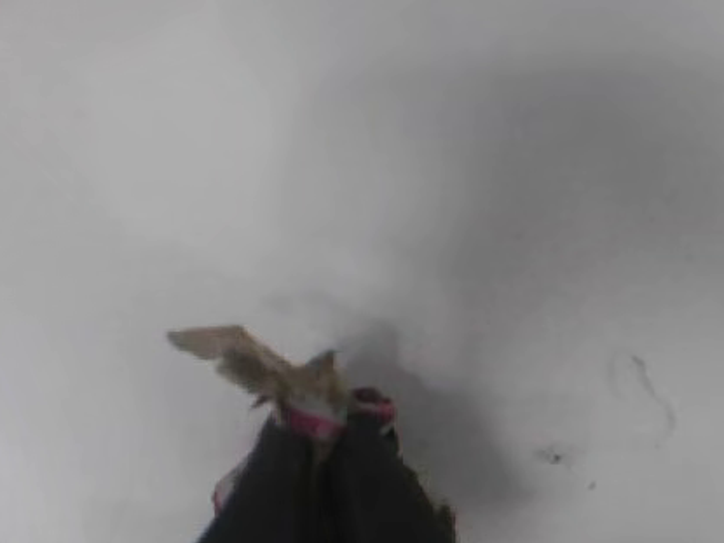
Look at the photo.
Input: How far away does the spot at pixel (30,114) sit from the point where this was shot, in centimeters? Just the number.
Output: 12.0
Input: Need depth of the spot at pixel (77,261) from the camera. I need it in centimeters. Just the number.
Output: 12.8
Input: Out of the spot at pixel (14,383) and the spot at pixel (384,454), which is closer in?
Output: spot at pixel (384,454)
